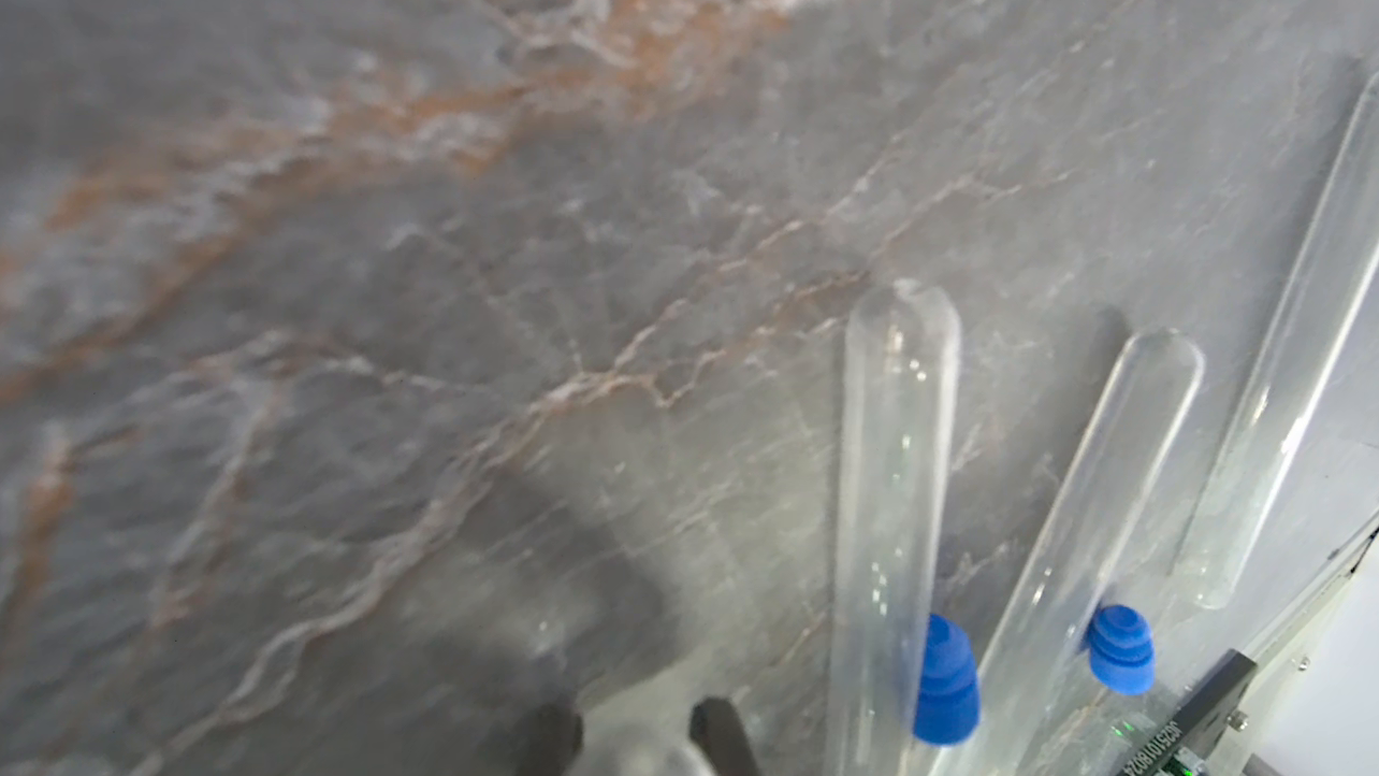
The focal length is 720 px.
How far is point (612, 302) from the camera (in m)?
0.07
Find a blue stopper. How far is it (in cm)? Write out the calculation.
Pixel: (1119, 635)
Edges: (1114, 605), (1127, 694)
Size in the image = √((1127 - 1114)² + (694 - 605)²) = 90 px
True size ≈ 2.3 cm
Depth = focal length × true size / size in the image = 720 × 2.3 / 90 = 18.4 cm
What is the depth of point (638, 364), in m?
0.08
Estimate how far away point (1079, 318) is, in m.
0.13
